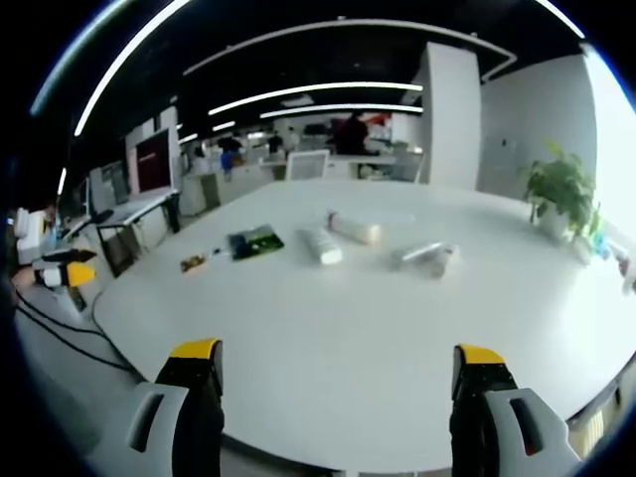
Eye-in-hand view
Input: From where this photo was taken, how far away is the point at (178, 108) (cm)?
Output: 308.1 cm
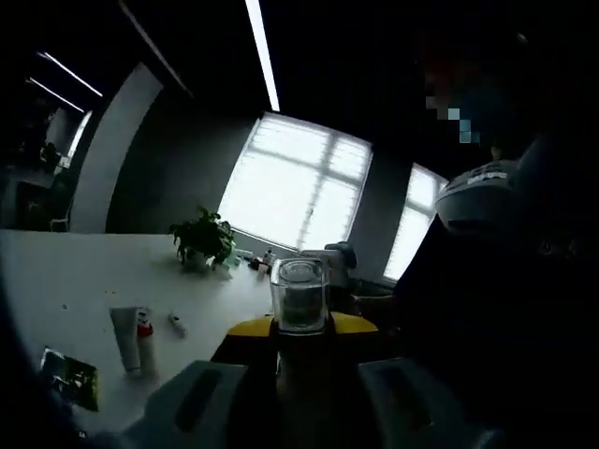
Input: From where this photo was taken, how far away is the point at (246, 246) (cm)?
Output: 253.4 cm
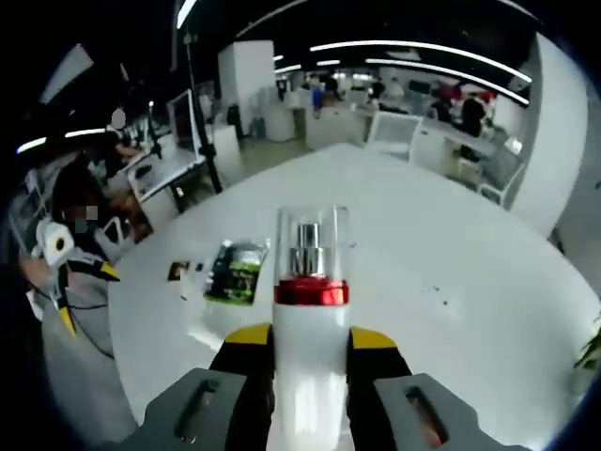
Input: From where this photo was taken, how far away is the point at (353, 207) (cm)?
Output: 53.0 cm
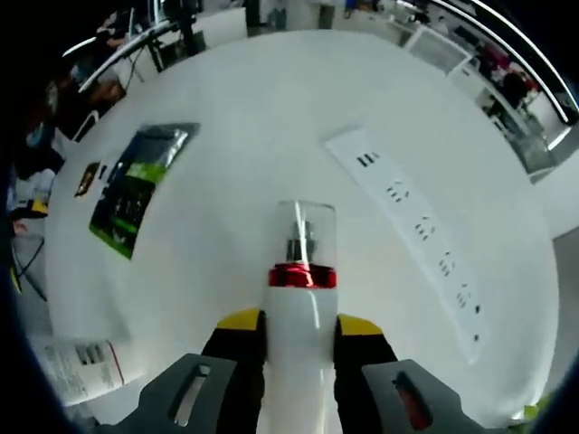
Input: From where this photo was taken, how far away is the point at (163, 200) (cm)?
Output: 14.2 cm
